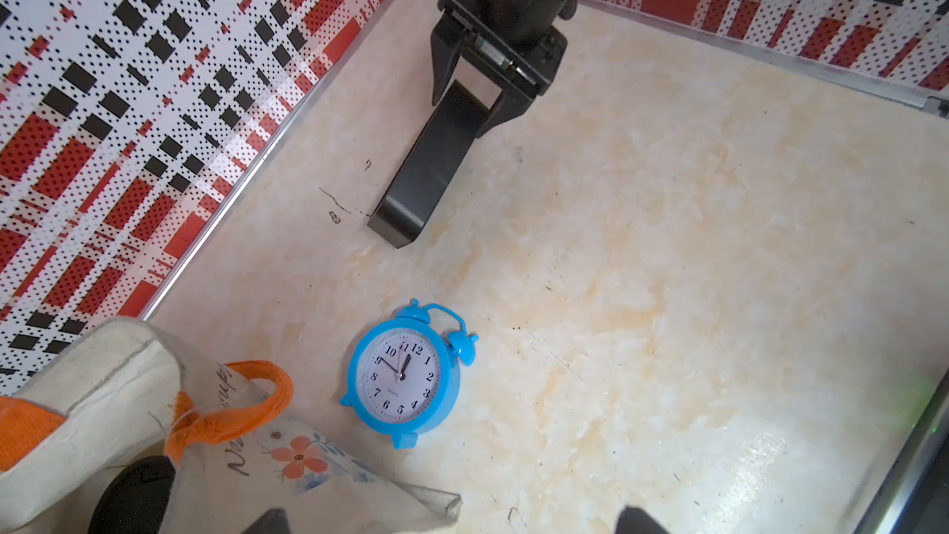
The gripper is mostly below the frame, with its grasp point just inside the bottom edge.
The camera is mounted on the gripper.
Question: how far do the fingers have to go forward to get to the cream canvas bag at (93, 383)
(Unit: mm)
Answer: 116 mm more.

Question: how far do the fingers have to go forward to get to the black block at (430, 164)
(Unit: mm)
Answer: 306 mm more.

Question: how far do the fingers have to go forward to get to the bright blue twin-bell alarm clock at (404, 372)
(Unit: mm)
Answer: 237 mm more.

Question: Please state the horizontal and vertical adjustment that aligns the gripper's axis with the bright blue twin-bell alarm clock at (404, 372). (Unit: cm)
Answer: Move the gripper 4.5 cm left and 11.5 cm down.

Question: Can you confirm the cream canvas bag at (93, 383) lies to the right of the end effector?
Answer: no

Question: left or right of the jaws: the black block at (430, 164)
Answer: From what I can see, left.

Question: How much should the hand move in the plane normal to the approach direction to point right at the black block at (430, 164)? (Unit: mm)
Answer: To center the black block at (430, 164) on the tool axis, the gripper moves 18 mm left and 57 mm up.

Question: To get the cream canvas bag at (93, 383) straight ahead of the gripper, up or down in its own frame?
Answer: In the end effector's frame, the vertical direction toward the cream canvas bag at (93, 383) is down.

